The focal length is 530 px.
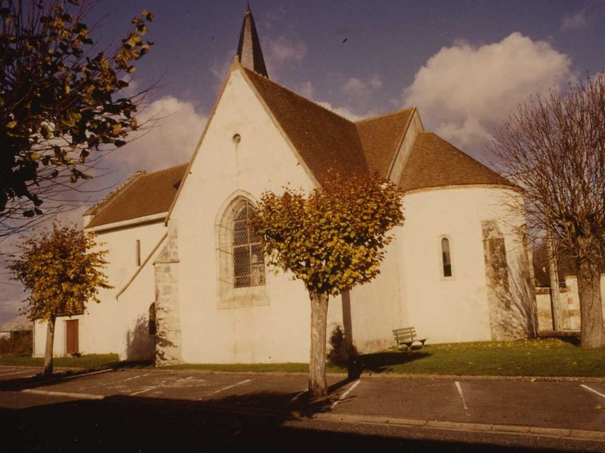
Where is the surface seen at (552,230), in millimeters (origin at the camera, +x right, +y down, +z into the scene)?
(8896, 145, 19073)

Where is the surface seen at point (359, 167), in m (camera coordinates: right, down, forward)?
(2.65, -2.76, 24.74)

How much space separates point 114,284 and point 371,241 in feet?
81.6

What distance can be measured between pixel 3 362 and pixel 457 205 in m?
27.7

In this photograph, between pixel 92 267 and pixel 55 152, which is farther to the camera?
pixel 92 267

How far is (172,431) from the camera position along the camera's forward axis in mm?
10053

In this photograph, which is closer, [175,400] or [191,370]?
[175,400]

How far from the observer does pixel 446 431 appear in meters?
9.15

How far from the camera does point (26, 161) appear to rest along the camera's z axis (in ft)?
18.7

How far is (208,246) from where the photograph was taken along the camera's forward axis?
22533mm

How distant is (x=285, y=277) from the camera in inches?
806

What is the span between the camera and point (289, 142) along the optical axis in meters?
20.8

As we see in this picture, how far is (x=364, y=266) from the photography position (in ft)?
41.9

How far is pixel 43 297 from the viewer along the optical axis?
2048 centimetres

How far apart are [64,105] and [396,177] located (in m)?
20.9

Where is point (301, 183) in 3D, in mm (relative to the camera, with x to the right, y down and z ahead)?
(-58, -1662, 20393)

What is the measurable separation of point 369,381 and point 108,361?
16.7m

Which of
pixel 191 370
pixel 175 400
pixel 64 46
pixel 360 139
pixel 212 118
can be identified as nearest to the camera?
pixel 64 46

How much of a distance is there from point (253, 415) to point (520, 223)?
691 inches

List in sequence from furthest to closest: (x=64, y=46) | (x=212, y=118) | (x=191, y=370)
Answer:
(x=212, y=118)
(x=191, y=370)
(x=64, y=46)

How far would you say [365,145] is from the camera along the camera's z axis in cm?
2760

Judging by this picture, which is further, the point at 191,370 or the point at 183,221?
the point at 183,221

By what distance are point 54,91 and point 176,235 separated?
17997 mm
